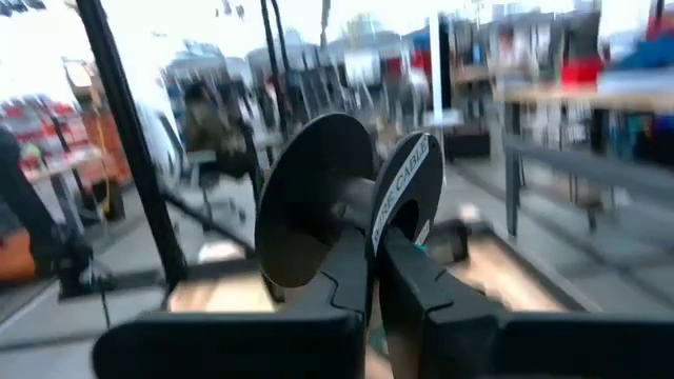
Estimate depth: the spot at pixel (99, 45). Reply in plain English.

It's about 0.61 m away.

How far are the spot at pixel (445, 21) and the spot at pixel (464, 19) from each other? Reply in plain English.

Straight line: 0.32 m.

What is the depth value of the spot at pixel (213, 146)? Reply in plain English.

Estimated at 2.61 m.

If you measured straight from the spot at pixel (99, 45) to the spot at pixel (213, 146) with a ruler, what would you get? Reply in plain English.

About 2.06 m apart.

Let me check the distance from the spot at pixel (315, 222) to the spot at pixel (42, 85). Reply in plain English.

roughly 4.87 m

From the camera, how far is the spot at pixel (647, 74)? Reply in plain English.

Roughly 1.27 m.

